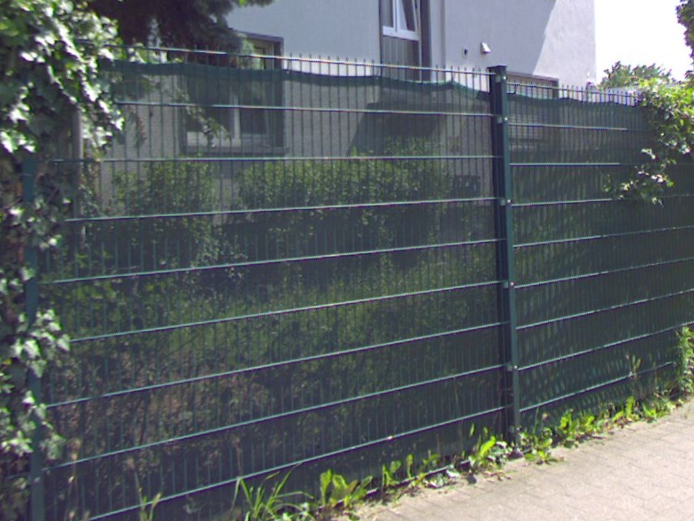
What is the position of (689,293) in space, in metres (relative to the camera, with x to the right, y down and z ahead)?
(2.21, 0.20, 5.84)

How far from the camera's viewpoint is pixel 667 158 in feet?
18.2

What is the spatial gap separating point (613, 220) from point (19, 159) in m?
3.53

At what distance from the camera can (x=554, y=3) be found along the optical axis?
55.2ft

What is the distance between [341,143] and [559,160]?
158 centimetres

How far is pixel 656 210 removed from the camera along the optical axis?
18.3ft

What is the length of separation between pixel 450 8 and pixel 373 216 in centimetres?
1101

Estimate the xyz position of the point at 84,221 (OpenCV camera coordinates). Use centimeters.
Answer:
(-92, -13, 306)

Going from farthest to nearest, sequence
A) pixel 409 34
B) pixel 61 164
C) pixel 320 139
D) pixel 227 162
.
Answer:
pixel 409 34 → pixel 320 139 → pixel 227 162 → pixel 61 164

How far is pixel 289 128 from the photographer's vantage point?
359 centimetres

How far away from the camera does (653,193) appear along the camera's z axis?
549 centimetres

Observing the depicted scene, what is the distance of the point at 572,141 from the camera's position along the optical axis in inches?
193

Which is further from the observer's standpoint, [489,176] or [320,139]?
[489,176]

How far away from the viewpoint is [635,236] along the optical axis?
538 centimetres

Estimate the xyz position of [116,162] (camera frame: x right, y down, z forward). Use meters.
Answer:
(-0.84, -0.34, 3.14)

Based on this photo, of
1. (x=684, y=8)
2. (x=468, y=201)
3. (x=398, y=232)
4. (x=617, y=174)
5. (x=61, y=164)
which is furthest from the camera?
(x=684, y=8)

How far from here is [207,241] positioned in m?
3.39

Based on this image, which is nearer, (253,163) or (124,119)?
(124,119)

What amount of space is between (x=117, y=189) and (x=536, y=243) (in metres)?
2.40

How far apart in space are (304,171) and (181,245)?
2.16 ft

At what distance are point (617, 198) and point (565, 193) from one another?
22.8 inches

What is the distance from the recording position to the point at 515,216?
4456mm

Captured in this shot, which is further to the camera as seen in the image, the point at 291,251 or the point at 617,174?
the point at 617,174
